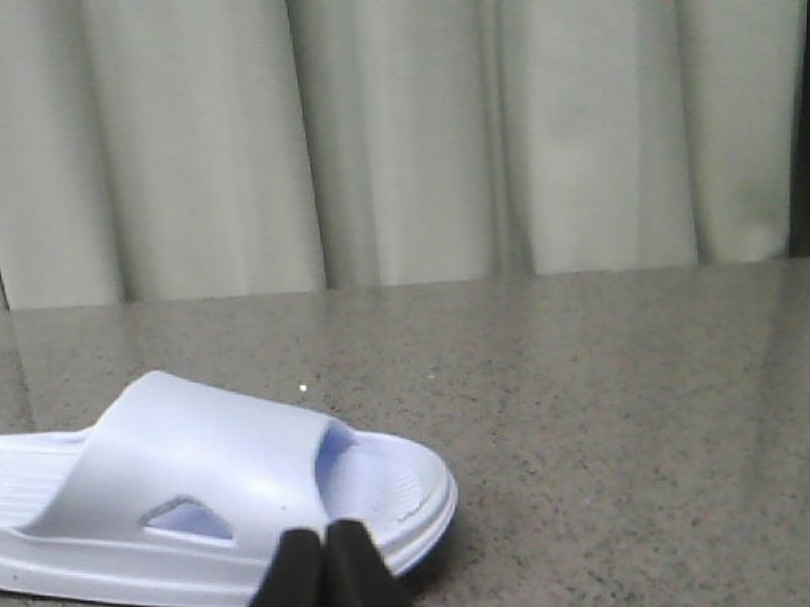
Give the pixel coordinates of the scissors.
No scissors visible.
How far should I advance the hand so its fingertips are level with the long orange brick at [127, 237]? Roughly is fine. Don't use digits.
No long orange brick in view.
